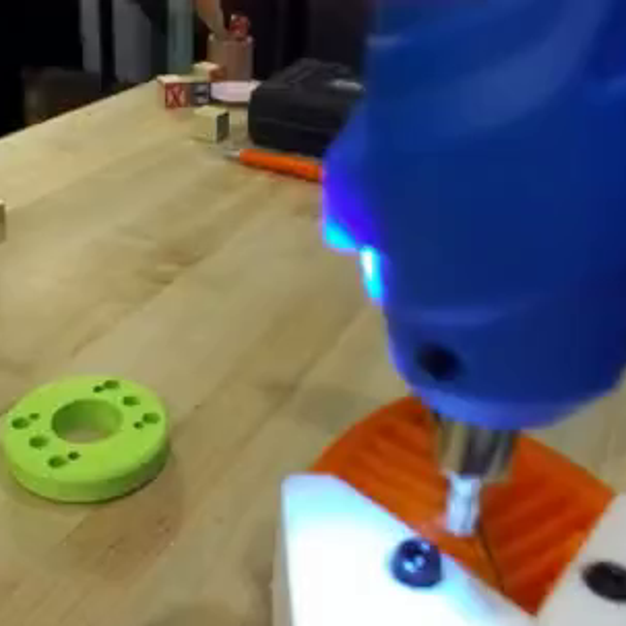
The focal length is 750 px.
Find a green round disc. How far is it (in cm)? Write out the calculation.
Position in the image: (83, 445)
Endpoints: (3, 439), (166, 439)
Apparent span = 166 - 3 = 163 px
True span ≈ 8.5 cm
Distance = focal length * true span / apparent span = 750 * 8.5 / 163 = 39.1 cm
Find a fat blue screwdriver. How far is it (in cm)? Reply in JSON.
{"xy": [529, 151], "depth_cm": 10.1}
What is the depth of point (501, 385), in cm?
12.4
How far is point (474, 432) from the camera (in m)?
0.114
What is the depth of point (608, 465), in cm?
43.6
